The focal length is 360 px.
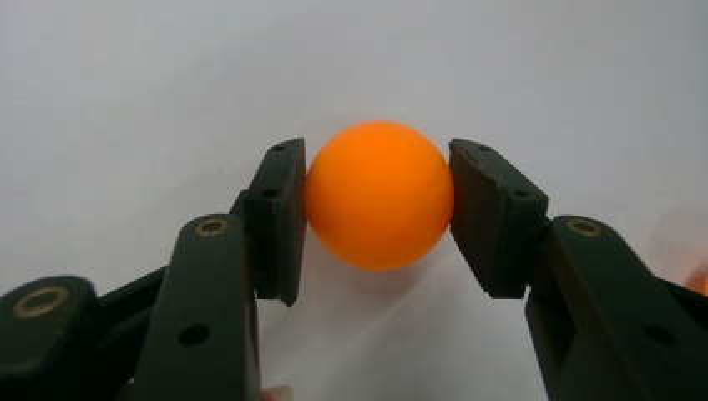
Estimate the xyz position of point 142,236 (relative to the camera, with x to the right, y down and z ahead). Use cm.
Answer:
(-6.8, 1.1, 11.7)

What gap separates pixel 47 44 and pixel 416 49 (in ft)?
0.48

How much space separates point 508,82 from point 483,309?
9.6 cm

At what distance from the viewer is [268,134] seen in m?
0.13

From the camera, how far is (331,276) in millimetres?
119

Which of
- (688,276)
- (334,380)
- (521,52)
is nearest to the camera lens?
(334,380)

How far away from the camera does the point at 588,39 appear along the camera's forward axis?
0.17 m

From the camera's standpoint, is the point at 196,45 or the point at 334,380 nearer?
the point at 334,380

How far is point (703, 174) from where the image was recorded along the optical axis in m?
0.15

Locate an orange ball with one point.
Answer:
(379,196)

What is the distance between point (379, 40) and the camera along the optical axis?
0.507ft

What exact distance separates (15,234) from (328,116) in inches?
4.28

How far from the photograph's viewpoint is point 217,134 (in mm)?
132

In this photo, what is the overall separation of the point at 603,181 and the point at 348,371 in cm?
12.2

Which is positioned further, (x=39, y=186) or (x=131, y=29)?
(x=131, y=29)

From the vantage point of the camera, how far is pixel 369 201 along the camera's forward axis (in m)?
0.08

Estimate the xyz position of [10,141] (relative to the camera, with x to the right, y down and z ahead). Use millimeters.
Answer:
(-117, -20, 123)

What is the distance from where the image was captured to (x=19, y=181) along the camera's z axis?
0.12m
